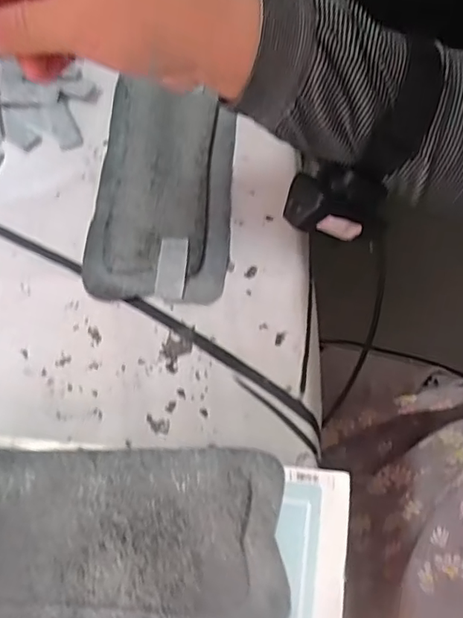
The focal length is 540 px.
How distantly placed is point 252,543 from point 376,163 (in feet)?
0.76

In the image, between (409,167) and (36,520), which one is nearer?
(36,520)

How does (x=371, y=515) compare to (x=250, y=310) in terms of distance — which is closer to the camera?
(x=250, y=310)

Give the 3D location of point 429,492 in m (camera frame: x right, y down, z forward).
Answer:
(0.151, 0.141, 0.390)

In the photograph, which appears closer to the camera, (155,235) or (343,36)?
(343,36)

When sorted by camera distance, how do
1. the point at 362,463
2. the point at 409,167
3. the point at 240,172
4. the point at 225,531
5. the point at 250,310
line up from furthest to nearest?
the point at 362,463, the point at 240,172, the point at 250,310, the point at 409,167, the point at 225,531

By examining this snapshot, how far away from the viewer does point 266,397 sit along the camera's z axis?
0.34 m

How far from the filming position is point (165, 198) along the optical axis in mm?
411

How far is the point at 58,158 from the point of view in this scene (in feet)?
1.43

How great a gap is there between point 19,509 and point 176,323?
150 millimetres

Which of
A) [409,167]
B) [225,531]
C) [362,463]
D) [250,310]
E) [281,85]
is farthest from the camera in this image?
[362,463]

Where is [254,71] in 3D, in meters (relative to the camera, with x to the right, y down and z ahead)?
(0.013, -0.121, 0.296)

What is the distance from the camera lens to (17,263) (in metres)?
0.39

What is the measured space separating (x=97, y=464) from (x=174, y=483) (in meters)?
0.05

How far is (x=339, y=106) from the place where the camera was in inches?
12.11

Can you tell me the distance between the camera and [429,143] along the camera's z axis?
327 mm

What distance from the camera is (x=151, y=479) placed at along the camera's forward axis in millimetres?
291

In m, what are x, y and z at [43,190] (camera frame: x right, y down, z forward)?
(-0.140, -0.085, 0.422)

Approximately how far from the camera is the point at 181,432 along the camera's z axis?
32.8 cm

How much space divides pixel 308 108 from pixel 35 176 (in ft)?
0.74

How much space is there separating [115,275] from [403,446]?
303mm

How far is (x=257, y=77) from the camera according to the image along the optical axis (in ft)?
0.98

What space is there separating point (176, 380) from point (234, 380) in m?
0.04
